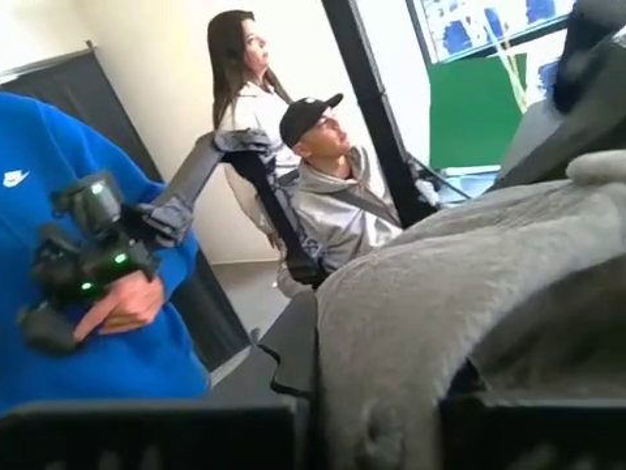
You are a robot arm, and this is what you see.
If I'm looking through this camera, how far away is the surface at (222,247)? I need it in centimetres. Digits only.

391.2

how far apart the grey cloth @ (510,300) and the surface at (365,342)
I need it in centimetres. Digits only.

2.8

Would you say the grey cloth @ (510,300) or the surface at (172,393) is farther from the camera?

surface at (172,393)

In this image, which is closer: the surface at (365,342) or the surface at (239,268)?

surface at (365,342)

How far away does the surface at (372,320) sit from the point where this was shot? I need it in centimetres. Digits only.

7.7

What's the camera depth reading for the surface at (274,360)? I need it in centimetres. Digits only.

6.7

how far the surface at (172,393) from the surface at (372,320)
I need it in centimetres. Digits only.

74.0

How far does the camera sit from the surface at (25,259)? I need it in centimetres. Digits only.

58.8

